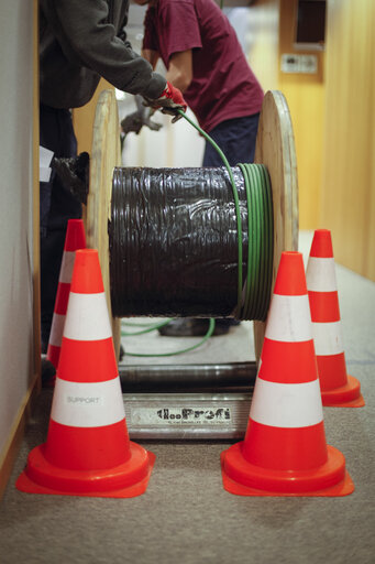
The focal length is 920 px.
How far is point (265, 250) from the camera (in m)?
2.30
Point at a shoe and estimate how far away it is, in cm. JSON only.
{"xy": [192, 327], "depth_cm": 329.0}
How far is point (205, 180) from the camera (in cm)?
235.8
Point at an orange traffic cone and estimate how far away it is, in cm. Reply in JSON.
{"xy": [87, 407], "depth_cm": 200.9}
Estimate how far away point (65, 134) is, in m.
2.75
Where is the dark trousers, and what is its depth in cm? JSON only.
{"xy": [55, 208], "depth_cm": 283.5}
